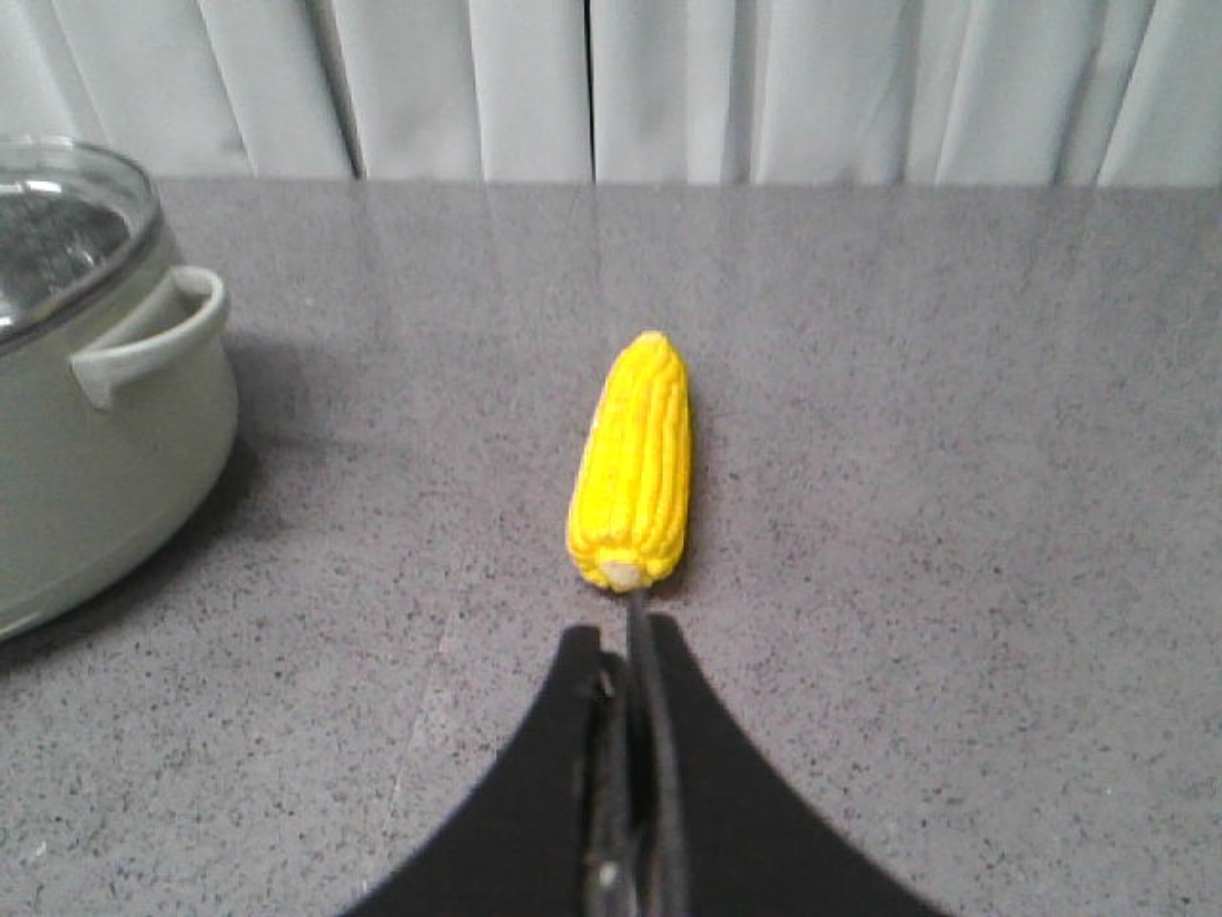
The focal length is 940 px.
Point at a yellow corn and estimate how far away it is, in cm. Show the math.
Position in the image: (634, 478)
Edges: (583, 456), (690, 466)
Apparent size = sqrt((690 - 583)^2 + (466 - 456)^2) = 107 px
Real size: about 4.9 cm
Depth = focal length * real size / apparent size = 940 * 4.9 / 107 = 43.0 cm
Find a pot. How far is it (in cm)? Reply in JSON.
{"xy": [117, 377], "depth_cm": 35.6}
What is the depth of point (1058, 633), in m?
0.39
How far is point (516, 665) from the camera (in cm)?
38.4
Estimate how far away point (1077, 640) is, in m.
0.39
